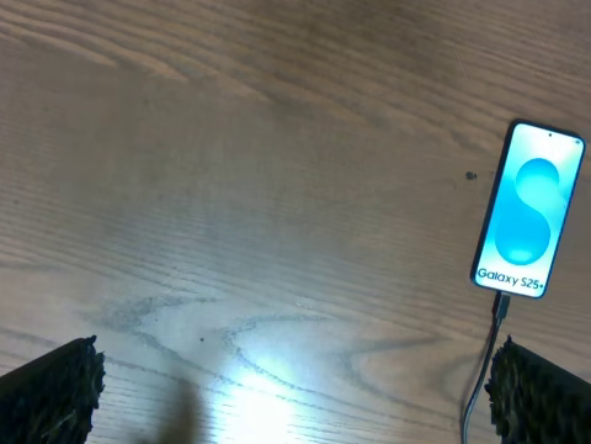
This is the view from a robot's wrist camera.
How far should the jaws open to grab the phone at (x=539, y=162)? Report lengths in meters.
Looks like 0.075 meters.
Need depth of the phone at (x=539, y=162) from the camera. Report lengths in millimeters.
I'd estimate 373 millimeters.
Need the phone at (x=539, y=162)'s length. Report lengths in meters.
I make the phone at (x=539, y=162) about 0.160 meters.
